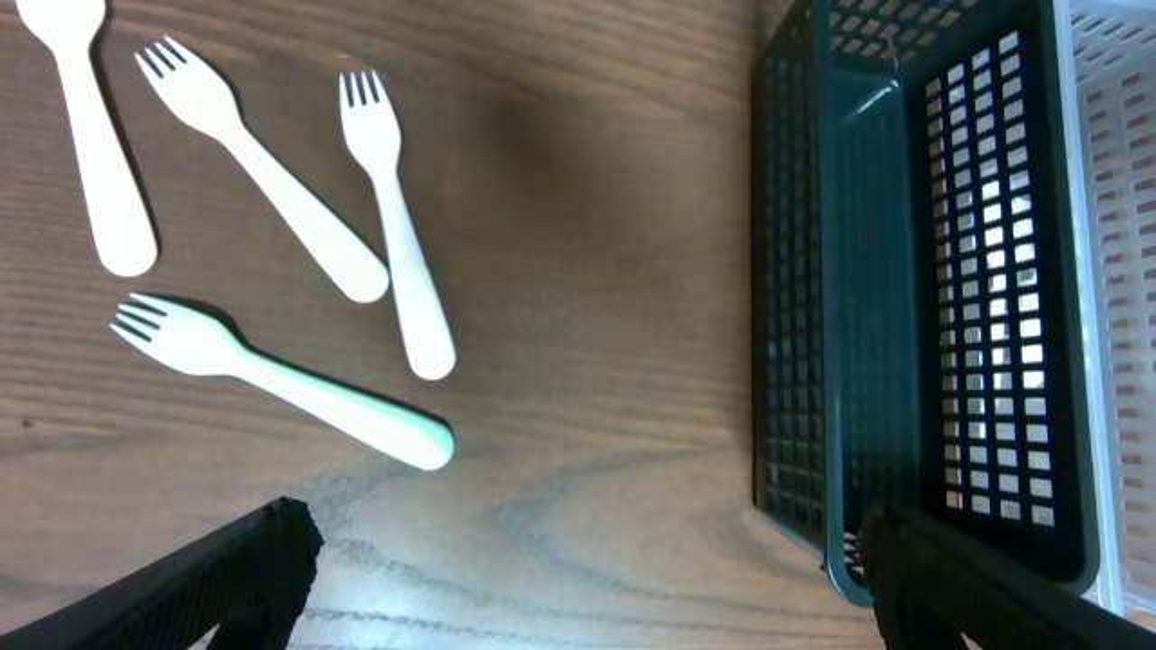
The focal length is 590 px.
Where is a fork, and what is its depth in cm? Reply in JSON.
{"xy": [177, 334], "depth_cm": 25.4}
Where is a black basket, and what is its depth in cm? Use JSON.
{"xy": [922, 405], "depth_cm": 32.6}
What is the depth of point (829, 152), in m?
0.251
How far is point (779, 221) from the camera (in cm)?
29.3
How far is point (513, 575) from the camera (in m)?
0.275
